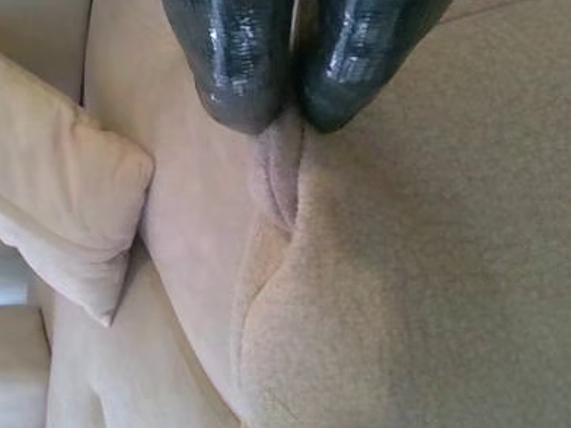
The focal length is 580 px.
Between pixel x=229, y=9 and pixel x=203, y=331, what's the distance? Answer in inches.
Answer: 21.7
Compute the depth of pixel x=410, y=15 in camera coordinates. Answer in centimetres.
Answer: 6.4
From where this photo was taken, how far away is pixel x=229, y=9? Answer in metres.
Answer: 0.061
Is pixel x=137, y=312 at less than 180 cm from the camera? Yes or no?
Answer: yes
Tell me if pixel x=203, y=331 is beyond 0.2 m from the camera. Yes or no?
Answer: yes
